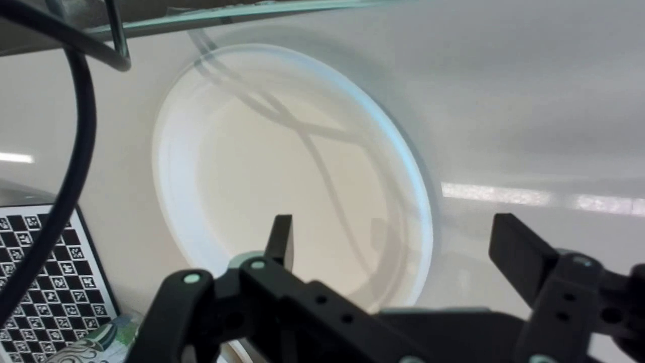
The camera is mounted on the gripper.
[INFO] depth reading for the point at column 479, row 270: 222 mm
[INFO] the point at column 460, row 334 distance to camera: 88 mm
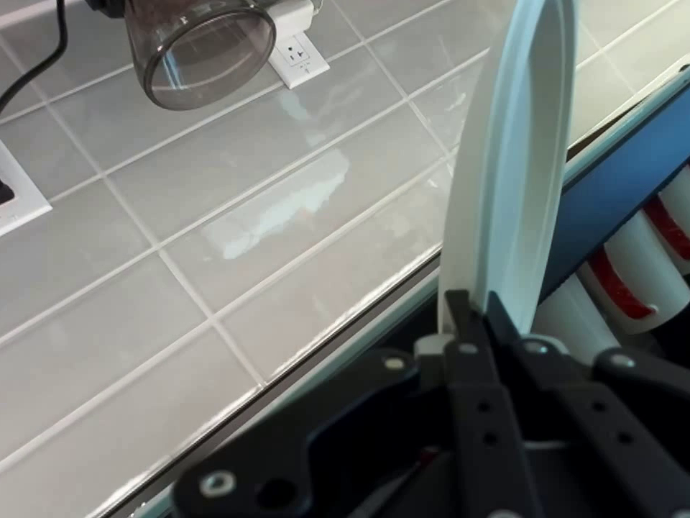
[INFO] depth reading for the point at column 471, row 438: 87 mm
[INFO] the point at column 282, row 432 distance to camera: 97 mm
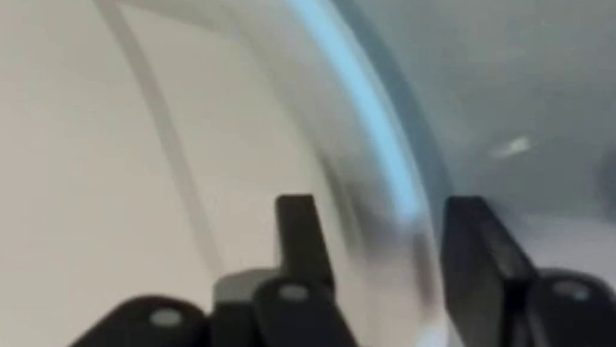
[INFO] depth reading for the point at column 380, row 208: 179 mm
[INFO] the point at column 439, row 93 distance to camera: 176 mm
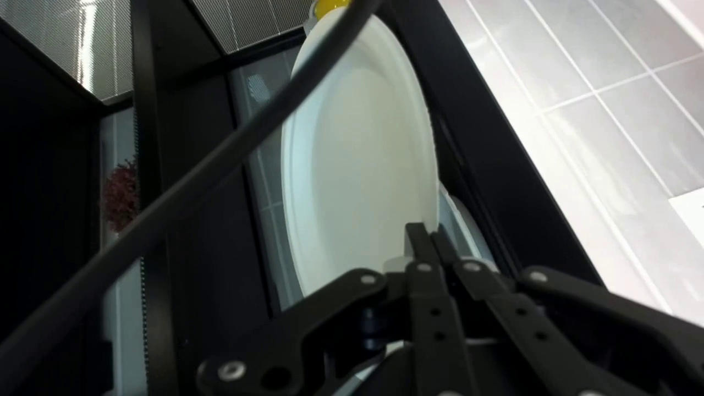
[INFO] depth reading for the point at column 233, row 238: 594 mm
[INFO] the point at column 460, row 187 distance to camera: 364 mm
